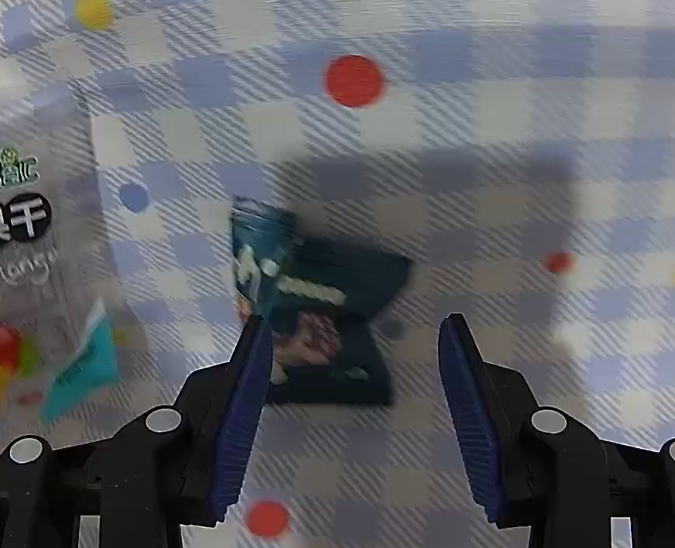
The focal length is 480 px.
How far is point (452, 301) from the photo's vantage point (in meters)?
0.156

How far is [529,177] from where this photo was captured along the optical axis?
0.121m

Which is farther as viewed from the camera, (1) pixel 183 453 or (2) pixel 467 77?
(2) pixel 467 77

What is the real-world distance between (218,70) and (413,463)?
0.144 metres

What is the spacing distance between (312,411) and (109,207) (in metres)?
0.106

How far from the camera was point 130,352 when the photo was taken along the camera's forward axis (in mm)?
203

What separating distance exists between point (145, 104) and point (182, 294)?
8.2 centimetres

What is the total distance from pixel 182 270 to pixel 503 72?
127mm

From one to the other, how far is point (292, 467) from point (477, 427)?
3.92 inches

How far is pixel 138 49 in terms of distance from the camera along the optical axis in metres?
0.106

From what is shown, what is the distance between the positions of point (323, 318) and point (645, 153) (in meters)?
0.106

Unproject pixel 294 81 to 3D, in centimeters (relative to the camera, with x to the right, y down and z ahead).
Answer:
(-1.1, -4.6, 10.8)

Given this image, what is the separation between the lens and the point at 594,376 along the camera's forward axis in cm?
16.7

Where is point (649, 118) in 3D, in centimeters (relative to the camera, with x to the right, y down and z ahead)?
(8.4, -3.9, 10.3)

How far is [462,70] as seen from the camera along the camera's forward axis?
0.102 metres

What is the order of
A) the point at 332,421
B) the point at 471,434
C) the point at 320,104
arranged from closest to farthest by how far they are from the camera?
the point at 471,434
the point at 320,104
the point at 332,421

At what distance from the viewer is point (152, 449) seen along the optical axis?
7.1 cm

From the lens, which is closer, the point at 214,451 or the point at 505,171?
the point at 214,451

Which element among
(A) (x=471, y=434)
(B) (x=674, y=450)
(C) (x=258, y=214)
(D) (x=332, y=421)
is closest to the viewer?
(B) (x=674, y=450)

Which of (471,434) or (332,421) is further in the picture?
(332,421)

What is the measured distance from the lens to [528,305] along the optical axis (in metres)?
0.156

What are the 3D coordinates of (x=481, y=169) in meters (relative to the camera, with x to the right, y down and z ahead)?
(0.038, -0.027, 0.121)

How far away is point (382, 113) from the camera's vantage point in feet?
0.367
